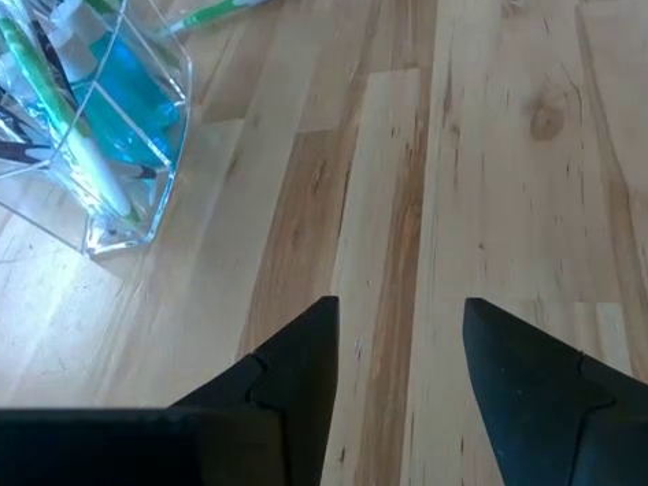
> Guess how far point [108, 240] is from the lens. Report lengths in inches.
11.8 inches.
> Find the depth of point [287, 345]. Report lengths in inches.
3.1 inches.
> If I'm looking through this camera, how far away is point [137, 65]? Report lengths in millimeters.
303 millimeters.
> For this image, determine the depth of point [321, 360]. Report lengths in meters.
0.082 meters.
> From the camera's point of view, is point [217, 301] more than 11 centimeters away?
Yep.
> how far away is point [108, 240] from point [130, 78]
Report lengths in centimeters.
10.6 centimeters.
